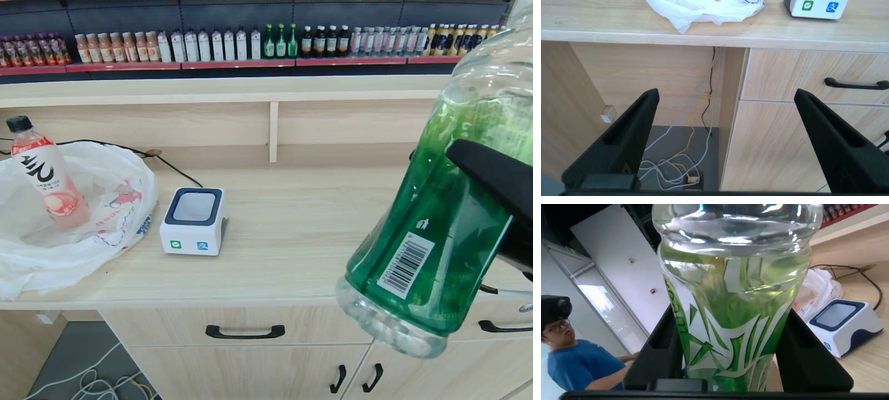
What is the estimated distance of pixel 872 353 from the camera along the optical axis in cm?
33.9

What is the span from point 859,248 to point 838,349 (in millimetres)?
507

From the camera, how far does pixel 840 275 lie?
68.2cm

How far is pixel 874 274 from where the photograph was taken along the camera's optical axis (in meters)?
0.556

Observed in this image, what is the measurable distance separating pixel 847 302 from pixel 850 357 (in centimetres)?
11.8

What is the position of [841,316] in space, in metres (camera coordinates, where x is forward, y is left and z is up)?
(0.382, -0.275, -0.029)

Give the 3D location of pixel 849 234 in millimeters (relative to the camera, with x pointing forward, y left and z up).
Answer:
(658, -505, 252)

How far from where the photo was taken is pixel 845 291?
1.871 feet

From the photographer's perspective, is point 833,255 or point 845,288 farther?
point 833,255

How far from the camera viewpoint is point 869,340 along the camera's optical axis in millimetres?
365

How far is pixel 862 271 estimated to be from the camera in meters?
0.610

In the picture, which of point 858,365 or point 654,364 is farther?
point 858,365

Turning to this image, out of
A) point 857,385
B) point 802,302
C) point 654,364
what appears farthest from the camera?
point 802,302

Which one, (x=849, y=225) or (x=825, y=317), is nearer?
(x=825, y=317)

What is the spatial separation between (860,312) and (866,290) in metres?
0.216

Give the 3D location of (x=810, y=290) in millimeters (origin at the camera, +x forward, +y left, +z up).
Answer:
(668, -366, 46)

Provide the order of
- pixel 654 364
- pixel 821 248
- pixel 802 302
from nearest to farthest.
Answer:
pixel 654 364 < pixel 802 302 < pixel 821 248

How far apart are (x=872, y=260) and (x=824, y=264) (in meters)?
0.224

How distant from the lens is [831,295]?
0.516 meters

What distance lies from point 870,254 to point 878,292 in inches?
9.63

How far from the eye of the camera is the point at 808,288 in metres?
0.669

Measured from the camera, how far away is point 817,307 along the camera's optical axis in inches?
20.09

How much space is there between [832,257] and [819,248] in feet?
0.229
